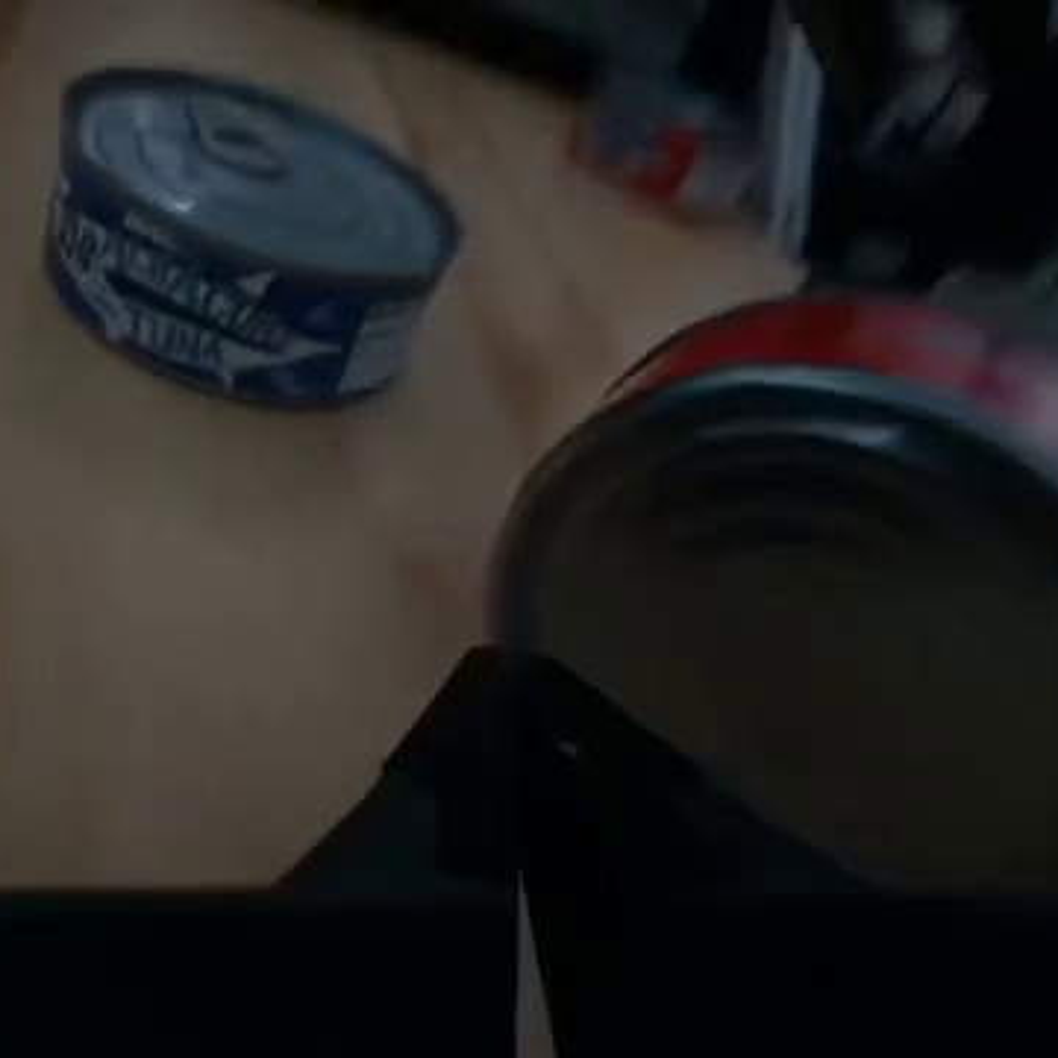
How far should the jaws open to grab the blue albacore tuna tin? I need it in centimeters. 7.3 cm
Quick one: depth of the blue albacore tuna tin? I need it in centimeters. 17.2 cm
